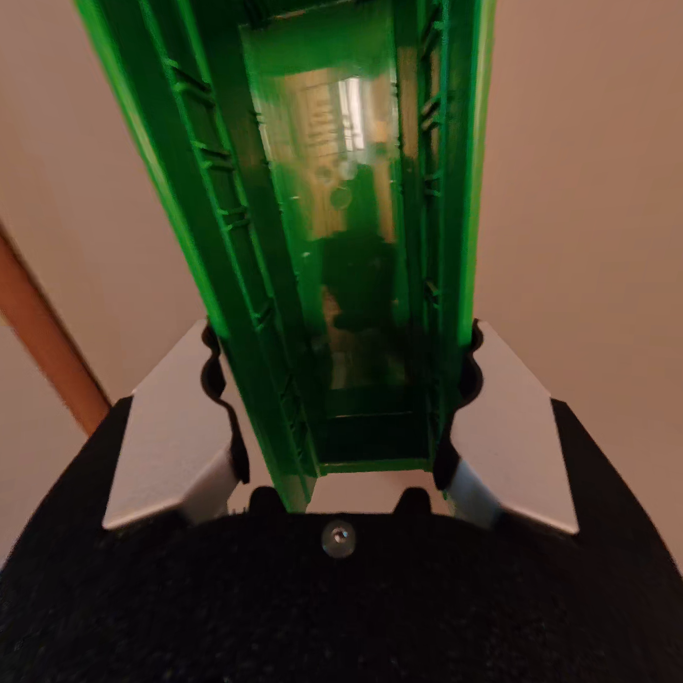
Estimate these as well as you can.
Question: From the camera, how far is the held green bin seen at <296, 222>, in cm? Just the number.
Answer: 16.6

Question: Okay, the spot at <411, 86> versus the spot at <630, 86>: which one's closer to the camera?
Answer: spot at <411, 86>

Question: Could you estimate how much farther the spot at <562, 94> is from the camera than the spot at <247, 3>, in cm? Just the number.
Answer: 2.9

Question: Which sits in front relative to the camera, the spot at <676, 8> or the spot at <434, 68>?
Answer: spot at <434, 68>

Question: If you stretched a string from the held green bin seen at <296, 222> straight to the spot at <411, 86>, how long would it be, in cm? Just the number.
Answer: 8.2

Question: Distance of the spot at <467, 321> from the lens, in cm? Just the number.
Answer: 11.1

